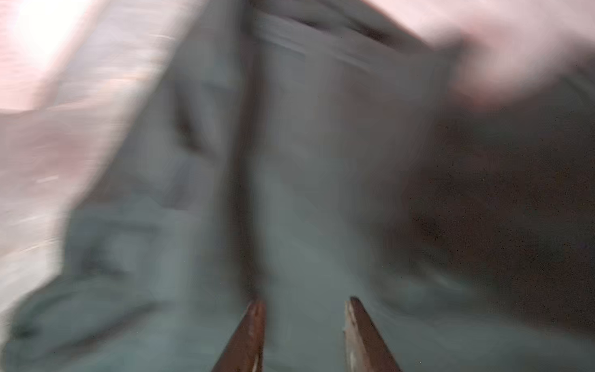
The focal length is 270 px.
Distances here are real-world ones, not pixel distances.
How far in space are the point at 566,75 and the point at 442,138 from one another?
0.071 m

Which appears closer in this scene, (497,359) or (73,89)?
(497,359)

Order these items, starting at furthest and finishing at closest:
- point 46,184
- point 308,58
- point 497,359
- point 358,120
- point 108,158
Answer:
point 46,184, point 108,158, point 308,58, point 358,120, point 497,359

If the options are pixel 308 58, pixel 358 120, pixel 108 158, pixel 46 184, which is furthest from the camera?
pixel 46 184

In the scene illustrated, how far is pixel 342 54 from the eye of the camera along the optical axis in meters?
0.204

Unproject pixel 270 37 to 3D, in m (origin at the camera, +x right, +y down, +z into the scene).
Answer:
(-0.023, -0.123, 0.232)

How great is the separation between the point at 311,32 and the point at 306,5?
0.089ft

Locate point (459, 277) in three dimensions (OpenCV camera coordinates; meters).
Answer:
(0.092, 0.048, 0.159)

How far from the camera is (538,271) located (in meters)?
0.145

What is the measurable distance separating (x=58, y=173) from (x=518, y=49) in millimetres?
474

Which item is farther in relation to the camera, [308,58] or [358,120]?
[308,58]

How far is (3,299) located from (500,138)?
0.538 metres

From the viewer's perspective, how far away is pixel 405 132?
0.584 feet

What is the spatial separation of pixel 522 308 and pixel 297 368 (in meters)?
0.134

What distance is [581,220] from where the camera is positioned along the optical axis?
0.139 meters

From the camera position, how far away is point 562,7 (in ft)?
0.497

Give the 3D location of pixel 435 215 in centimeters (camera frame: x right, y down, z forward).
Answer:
(8.3, 1.6, 16.7)

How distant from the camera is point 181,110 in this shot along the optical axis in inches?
10.36

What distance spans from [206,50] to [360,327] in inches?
10.49

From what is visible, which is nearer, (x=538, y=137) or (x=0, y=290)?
(x=538, y=137)

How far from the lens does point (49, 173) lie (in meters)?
0.352

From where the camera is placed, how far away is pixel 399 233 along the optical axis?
17.4 centimetres

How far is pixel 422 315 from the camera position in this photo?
0.541 feet
